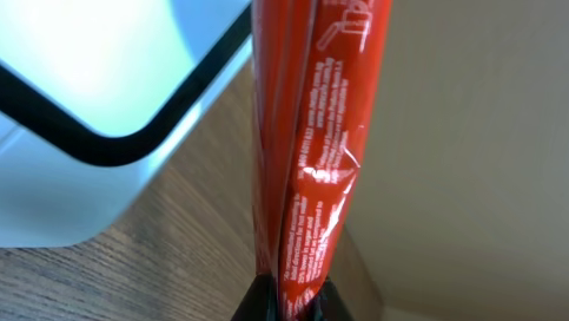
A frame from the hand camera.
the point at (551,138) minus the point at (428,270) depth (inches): -11
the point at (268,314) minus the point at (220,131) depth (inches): -6
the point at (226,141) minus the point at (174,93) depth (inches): 6
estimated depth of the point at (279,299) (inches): 3
